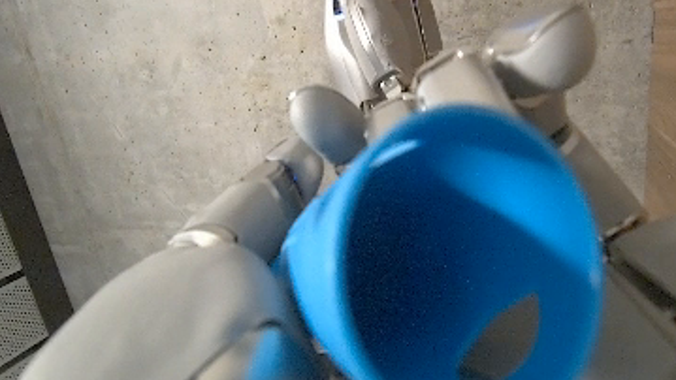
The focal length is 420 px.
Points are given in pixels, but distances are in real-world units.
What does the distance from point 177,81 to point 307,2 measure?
36.4 cm

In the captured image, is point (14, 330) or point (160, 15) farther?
point (14, 330)

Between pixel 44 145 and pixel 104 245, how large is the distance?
28.1 centimetres

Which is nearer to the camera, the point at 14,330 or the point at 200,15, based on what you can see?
the point at 200,15

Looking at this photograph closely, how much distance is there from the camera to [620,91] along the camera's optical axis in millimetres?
637

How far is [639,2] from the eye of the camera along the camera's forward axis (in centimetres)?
59.1

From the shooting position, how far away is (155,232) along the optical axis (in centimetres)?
118.1

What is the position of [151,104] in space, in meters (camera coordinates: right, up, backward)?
(-0.419, 0.184, -1.059)

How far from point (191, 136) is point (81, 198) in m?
0.42

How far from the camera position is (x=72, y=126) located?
118.3 centimetres

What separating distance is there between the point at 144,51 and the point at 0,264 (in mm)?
678

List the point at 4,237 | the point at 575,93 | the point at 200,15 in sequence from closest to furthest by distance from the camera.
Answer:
the point at 575,93, the point at 200,15, the point at 4,237

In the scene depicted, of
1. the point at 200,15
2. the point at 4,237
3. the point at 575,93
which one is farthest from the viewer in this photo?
the point at 4,237

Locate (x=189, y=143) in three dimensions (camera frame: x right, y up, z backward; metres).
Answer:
(-0.333, 0.100, -1.048)

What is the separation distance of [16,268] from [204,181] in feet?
2.04

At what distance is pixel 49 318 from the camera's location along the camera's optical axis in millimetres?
1362

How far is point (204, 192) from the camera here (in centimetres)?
107.4

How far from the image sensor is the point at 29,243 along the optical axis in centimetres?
132.1

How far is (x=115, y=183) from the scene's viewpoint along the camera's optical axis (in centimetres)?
118.2

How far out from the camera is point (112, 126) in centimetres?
113.0

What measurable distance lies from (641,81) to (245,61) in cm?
75.7

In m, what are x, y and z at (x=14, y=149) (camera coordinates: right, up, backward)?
(-0.851, 0.102, -1.296)

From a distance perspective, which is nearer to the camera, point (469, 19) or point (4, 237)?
point (469, 19)
